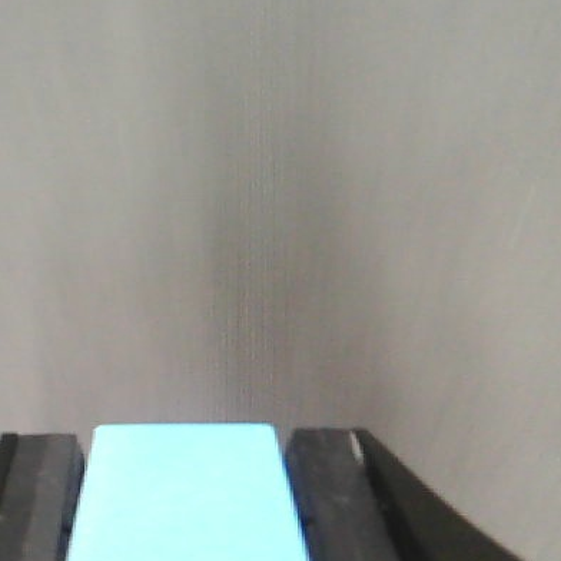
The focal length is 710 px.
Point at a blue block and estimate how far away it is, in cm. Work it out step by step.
Location: (191, 508)
Edges: (69, 541), (305, 541)
Span in the image = 305 - 69 = 236 px
True span: about 2.8 cm
Distance = focal length * true span / span in the image = 710 * 2.8 / 236 = 8.4 cm
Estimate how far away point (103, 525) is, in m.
0.086
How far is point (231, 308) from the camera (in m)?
0.287
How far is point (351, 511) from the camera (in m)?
0.089
